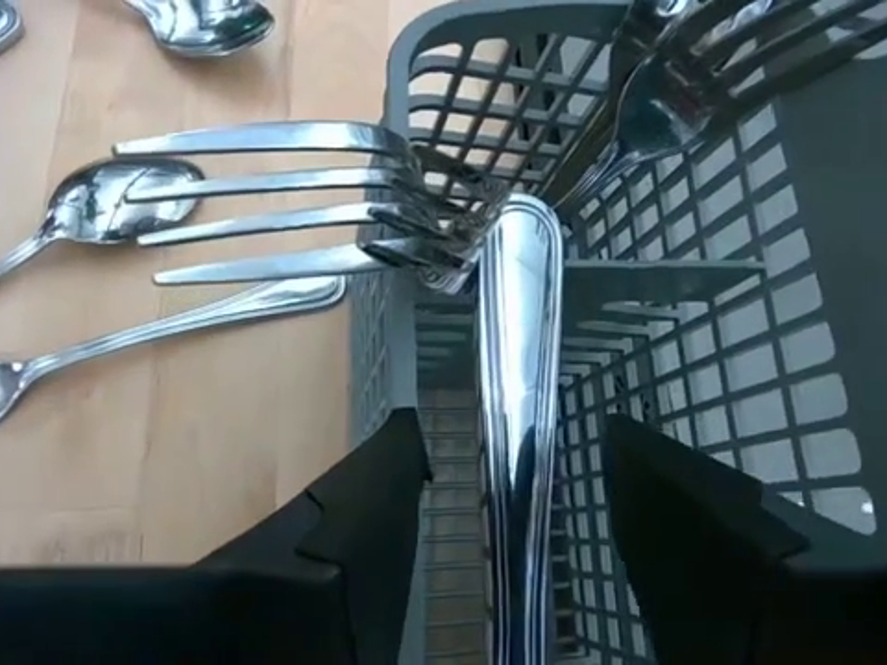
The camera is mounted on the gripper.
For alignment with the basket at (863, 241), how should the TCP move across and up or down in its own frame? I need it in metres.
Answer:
Move 0.069 metres to the right and 0.033 metres up.
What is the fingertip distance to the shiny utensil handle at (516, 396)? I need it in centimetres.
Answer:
I estimate 1.1 centimetres.
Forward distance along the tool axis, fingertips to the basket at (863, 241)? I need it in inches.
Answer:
I'd say 0.7 inches.
